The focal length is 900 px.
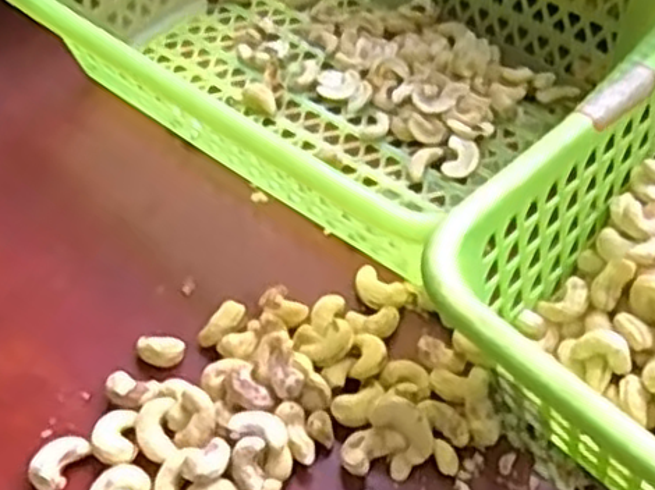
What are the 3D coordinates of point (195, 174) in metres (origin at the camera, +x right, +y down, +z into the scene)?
(-0.075, -0.040, 0.519)

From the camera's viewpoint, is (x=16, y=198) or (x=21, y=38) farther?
(x=21, y=38)

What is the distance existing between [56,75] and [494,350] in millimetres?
366

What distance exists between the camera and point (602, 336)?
38.9 centimetres

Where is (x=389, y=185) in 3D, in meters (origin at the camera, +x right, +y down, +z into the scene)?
(0.034, -0.033, 0.495)

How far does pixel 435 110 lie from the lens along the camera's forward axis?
0.514 metres

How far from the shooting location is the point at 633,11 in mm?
492

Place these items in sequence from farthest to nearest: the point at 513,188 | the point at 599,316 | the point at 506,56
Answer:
the point at 506,56
the point at 599,316
the point at 513,188

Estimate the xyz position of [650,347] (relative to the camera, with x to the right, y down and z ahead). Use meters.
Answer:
(0.140, 0.045, 0.387)

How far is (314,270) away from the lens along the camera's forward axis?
47.4 cm

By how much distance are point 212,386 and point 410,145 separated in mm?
188

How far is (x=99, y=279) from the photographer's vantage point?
0.463 metres

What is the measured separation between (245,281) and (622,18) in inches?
10.11

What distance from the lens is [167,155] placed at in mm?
527

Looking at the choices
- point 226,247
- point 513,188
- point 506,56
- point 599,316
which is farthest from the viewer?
point 506,56

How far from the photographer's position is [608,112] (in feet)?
1.294

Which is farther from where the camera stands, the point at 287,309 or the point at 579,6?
the point at 579,6

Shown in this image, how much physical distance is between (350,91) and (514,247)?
0.193 meters

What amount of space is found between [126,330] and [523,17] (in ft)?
0.974

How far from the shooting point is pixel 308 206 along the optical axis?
0.457 meters

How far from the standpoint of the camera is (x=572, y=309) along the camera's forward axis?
0.408m

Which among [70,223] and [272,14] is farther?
[272,14]

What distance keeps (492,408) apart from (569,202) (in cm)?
9.8
